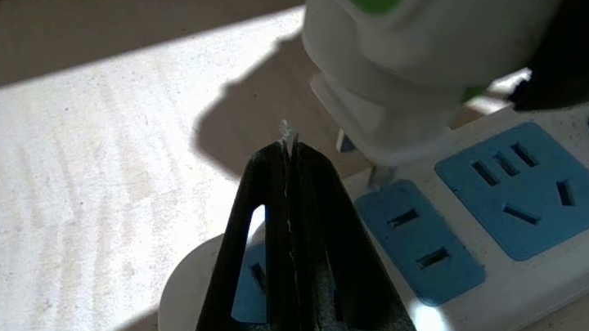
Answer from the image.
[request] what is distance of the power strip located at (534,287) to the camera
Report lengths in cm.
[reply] ~13.4 centimetres
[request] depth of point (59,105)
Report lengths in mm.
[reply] ~214 millimetres
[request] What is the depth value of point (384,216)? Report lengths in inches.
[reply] ~5.5 inches
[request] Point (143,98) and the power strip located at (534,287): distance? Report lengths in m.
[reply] ~0.156 metres
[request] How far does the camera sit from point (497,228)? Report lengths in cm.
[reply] ~14.1 centimetres
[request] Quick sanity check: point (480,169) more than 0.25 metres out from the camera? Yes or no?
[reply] No
